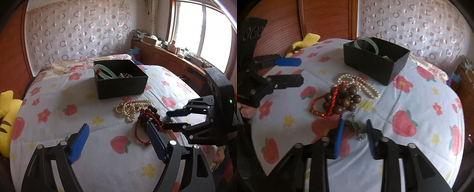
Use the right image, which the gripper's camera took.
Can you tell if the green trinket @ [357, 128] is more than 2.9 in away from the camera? Yes
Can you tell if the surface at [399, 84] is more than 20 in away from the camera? No
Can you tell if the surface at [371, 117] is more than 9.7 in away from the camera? No
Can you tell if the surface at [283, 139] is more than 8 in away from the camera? No
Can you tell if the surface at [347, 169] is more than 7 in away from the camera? No
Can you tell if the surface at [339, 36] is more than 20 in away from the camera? Yes
